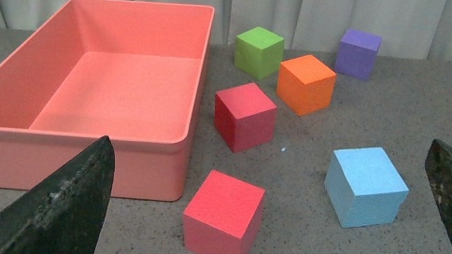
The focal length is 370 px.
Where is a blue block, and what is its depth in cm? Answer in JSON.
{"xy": [367, 190], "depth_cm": 37.8}
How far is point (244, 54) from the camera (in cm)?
64.9
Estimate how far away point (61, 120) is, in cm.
52.3
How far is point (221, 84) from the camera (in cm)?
63.2
